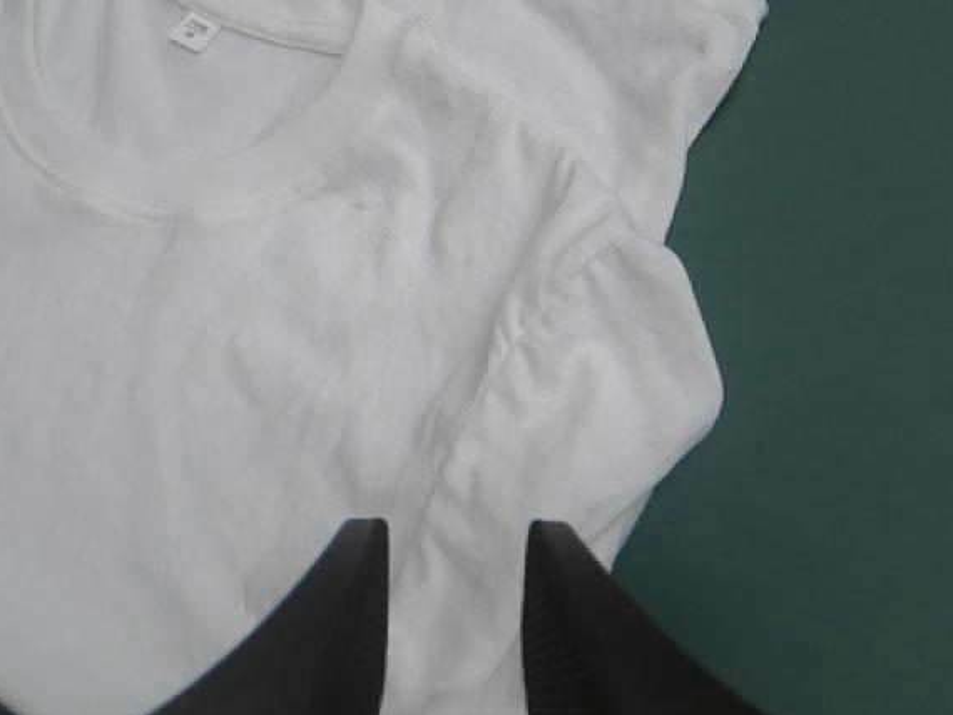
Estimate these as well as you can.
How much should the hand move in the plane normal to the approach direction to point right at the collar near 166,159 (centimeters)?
left: 10.7, up: 3.4

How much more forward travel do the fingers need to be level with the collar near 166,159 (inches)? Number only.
8.4

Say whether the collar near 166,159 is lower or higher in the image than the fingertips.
higher

